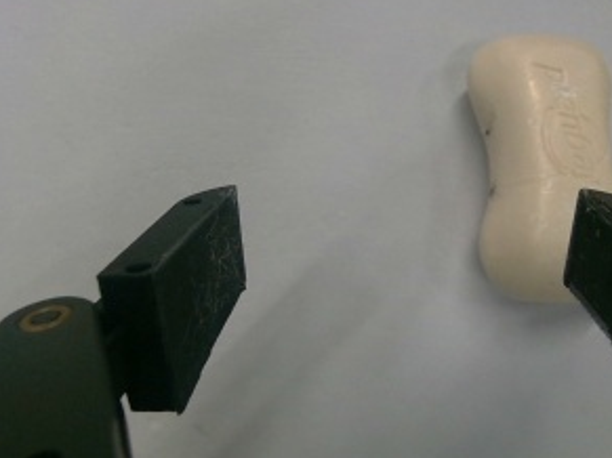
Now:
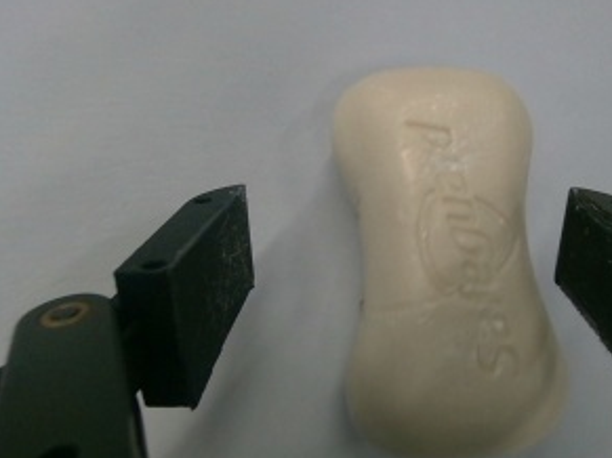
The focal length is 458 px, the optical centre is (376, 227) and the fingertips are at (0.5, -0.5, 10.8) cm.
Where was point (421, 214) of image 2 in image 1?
[544, 122]
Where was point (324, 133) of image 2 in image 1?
[451, 84]
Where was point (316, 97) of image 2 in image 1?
[445, 59]
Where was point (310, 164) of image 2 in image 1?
[441, 107]
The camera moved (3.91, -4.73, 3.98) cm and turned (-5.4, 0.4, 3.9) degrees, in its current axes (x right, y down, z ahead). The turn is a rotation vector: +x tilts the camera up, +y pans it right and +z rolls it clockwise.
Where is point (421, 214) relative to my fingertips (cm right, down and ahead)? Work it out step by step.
In image 1: (544, 122)
Lens distortion: small
Without the rotation = (544, 122) rotated by (5.4, -0.4, -3.9) degrees = (536, 64)
Shift in y = 64 - 214 = -150 px
Pixels from centre = 64 - 227 = -163 px
Depth = (focal length × move down - pixels from centre × move ahead) / shift = (458 × (-4.73) - (-163) × 3.98) / (-150) = (-2166.34 - (-648.74)) / (-150) = -1517.6 / (-150) = 10.1 cm
Right of the camera = (x - centre x) × depth / focal length = (421 - 376) × 10.1 / 458 = 1.0 cm
Down from the camera = (y - centre y) × depth / focal length = (214 - 227) × 10.1 / 458 = -0.3 cm
From the fingertips = (right, down, depth) - fingertips = (1.0, -0.3, 10.1) - (0.5, -0.5, 10.8) = (0.5, 0.2, -0.7) cm
Between the fingers? yes
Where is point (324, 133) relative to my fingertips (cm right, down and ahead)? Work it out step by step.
In image 1: (451, 84)
Lens distortion: small
Without the rotation = (451, 84) rotated by (5.4, -0.4, -3.9) degrees = (439, 30)
Shift in x = 439 - 324 = 115 px
Pixels from centre = 439 - 376 = 63 px
Depth = (focal length × move right - pixels from centre × move ahead) / shift = (458 × 3.91 - 63 × 3.98) / 115 = (1790.78 - 250.74) / 115 = 1540.04 / 115 = 13.4 cm
Right of the camera = (x - centre x) × depth / focal length = (324 - 376) × 13.4 / 458 = -1.5 cm
Down from the camera = (y - centre y) × depth / focal length = (133 - 227) × 13.4 / 458 = -2.8 cm
From the fingertips = (right, down, depth) - fingertips = (-1.5, -2.8, 13.4) - (0.5, -0.5, 10.8) = (-2.0, -2.3, 2.6) cm
Between the fingers? no
